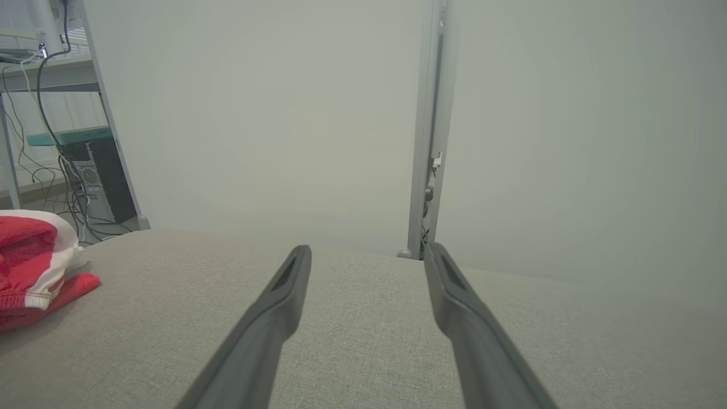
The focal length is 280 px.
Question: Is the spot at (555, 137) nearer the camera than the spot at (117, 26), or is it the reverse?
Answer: the spot at (555, 137)

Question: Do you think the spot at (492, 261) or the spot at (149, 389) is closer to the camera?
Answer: the spot at (149, 389)

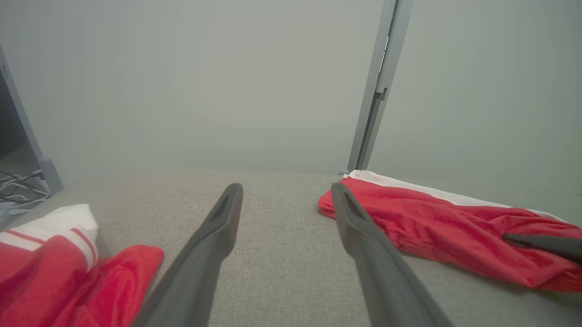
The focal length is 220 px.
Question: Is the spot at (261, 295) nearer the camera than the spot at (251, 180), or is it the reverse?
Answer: the spot at (261, 295)

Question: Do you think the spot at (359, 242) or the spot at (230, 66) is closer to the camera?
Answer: the spot at (359, 242)

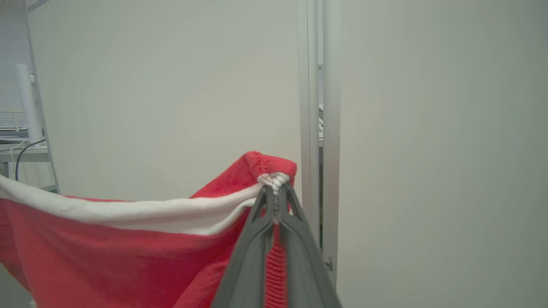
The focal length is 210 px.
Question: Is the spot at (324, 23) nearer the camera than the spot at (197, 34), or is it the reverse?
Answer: the spot at (324, 23)

